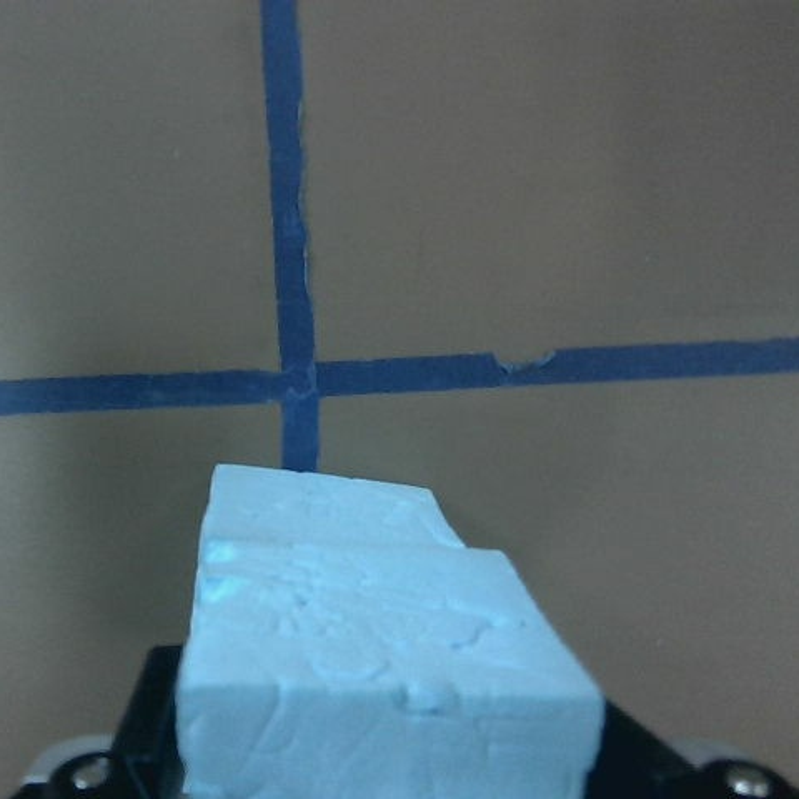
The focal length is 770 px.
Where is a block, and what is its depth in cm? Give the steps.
Pixel: (358, 666)
Endpoints: (190, 633), (555, 633)
Size in the image = 555 - 190 = 365 px
Actual size ~ 6.5 cm
Distance from the camera = focal length * actual size / size in the image = 770 * 6.5 / 365 = 13.7 cm
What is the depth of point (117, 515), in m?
0.221
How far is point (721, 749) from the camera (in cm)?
23.4
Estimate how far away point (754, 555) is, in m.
0.222
